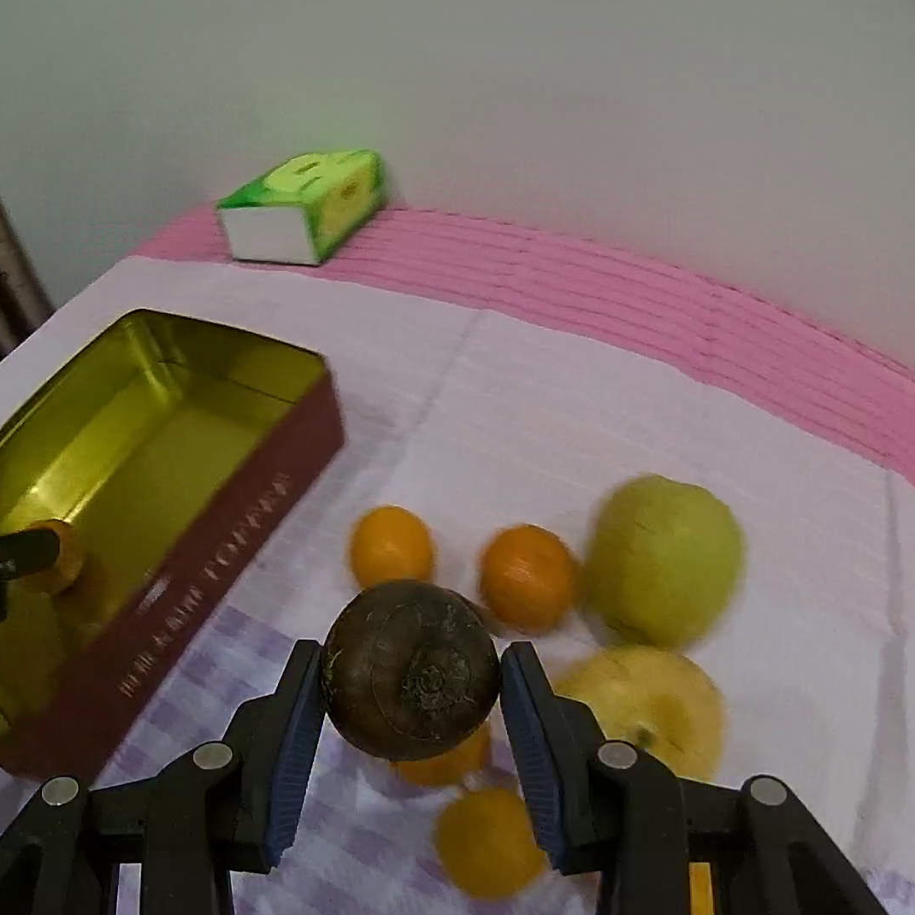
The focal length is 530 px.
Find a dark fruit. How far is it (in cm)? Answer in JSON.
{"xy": [412, 669], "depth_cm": 10.6}
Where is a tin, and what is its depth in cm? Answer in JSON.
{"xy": [211, 540], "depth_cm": 20.5}
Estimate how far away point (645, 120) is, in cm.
27.8
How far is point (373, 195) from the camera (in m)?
0.42
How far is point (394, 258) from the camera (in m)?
0.38
